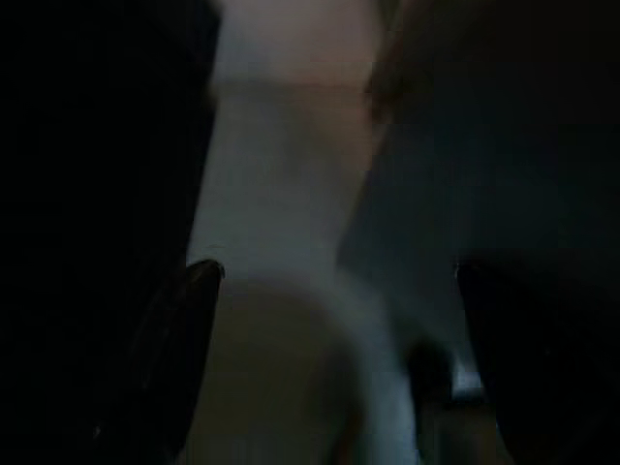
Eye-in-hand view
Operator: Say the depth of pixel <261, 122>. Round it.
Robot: 81 centimeters
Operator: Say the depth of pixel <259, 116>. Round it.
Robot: 81 centimeters
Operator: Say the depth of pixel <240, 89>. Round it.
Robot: 82 centimeters
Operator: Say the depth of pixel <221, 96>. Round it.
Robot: 82 centimeters
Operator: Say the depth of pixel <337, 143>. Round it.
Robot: 80 centimeters
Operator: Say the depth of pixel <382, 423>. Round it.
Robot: 62 centimeters
